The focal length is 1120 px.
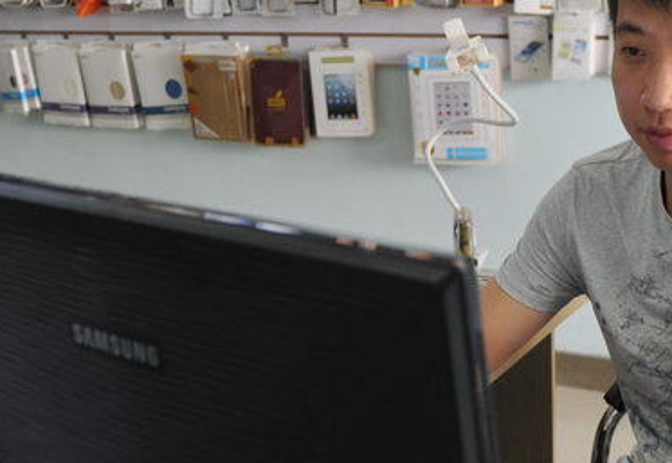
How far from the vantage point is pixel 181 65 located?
3977 millimetres

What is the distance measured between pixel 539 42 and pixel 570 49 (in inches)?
4.6

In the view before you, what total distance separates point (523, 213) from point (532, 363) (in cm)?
122

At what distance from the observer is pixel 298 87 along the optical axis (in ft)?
12.2

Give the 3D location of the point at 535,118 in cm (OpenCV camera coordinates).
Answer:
(62, -35, 346)

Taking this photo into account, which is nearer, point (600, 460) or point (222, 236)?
point (222, 236)

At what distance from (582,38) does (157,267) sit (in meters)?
2.74

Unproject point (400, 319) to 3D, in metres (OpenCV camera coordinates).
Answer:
(0.04, 0.05, 0.61)

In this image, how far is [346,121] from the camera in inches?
146

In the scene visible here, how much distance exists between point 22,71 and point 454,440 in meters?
3.96

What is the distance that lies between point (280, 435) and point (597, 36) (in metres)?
2.77

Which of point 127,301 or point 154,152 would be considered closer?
point 127,301

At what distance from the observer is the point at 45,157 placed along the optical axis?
4524mm

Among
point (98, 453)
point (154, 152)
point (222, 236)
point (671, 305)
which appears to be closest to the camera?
point (222, 236)

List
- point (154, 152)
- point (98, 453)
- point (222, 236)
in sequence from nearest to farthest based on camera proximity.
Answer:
point (222, 236) < point (98, 453) < point (154, 152)

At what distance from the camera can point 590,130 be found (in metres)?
3.38

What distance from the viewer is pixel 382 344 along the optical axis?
2.06ft

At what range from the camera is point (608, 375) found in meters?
3.58

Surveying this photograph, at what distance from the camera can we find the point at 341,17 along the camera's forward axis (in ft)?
12.0

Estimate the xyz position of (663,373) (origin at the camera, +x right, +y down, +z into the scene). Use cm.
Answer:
(46, 20, 158)

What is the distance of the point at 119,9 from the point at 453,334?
3.70 meters

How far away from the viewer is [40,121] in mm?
4479

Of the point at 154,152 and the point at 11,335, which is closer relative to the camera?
the point at 11,335
